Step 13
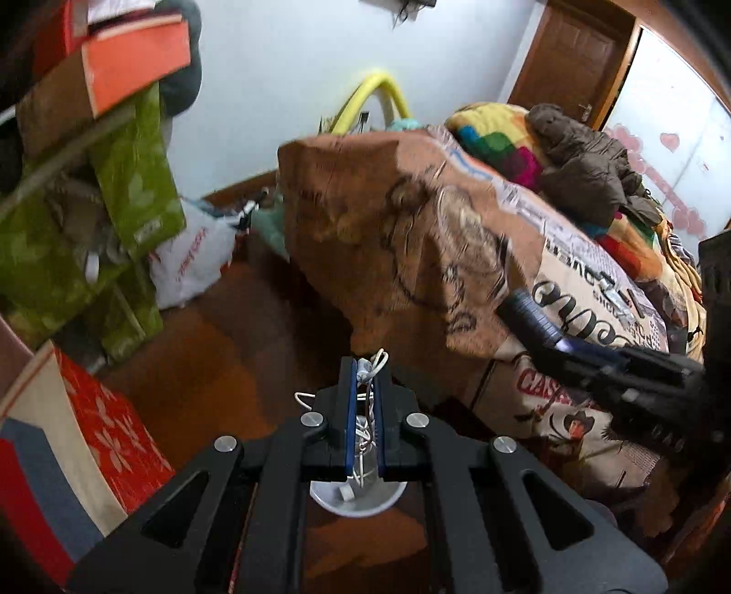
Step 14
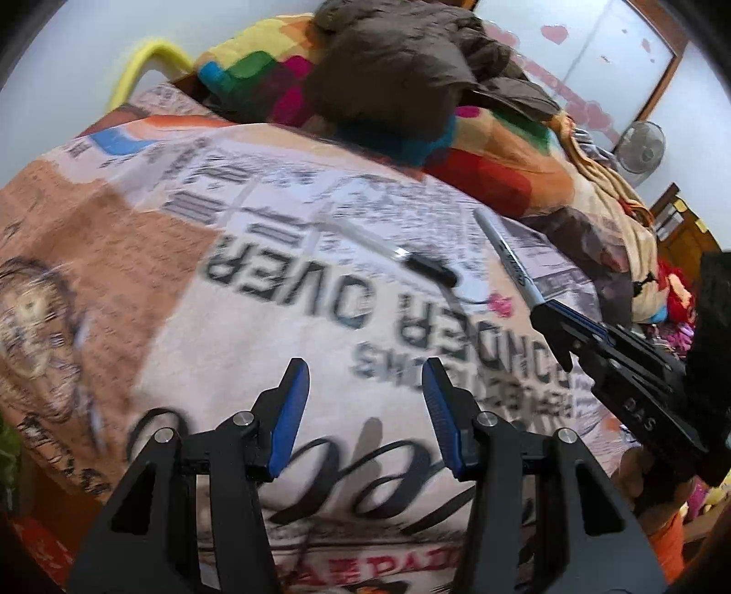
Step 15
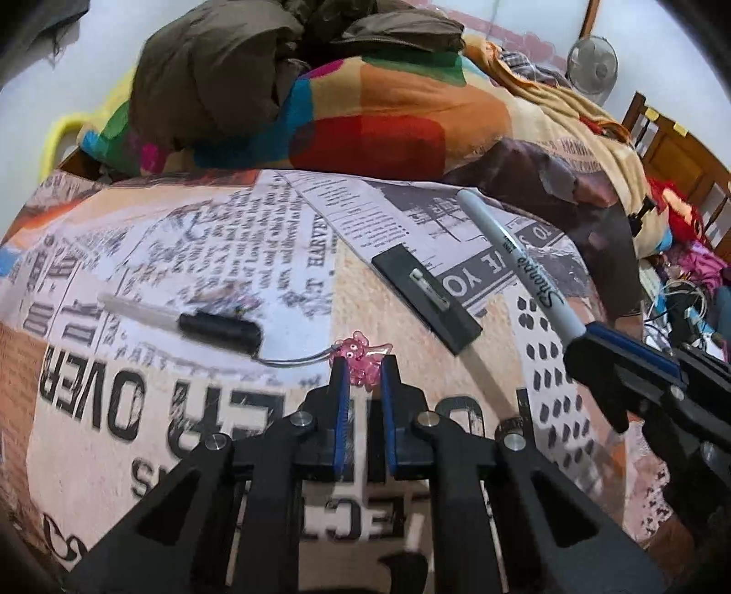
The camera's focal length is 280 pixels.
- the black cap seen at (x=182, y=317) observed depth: 128 millimeters.
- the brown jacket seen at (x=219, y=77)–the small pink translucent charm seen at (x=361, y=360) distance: 237 millimeters.
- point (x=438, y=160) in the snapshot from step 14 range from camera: 370 millimeters.
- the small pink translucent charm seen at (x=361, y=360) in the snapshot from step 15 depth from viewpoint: 134 millimeters.
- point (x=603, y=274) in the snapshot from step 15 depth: 257 millimeters.
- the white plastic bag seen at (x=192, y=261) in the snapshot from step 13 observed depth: 659 millimeters.
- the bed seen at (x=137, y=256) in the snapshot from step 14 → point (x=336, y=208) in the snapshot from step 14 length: 171 millimeters.
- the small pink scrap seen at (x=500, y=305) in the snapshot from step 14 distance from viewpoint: 229 millimeters.
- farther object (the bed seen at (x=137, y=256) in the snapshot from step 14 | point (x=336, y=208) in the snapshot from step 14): Point (x=336, y=208) in the snapshot from step 14.
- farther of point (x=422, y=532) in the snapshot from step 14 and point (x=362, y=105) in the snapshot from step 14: Point (x=362, y=105) in the snapshot from step 14.
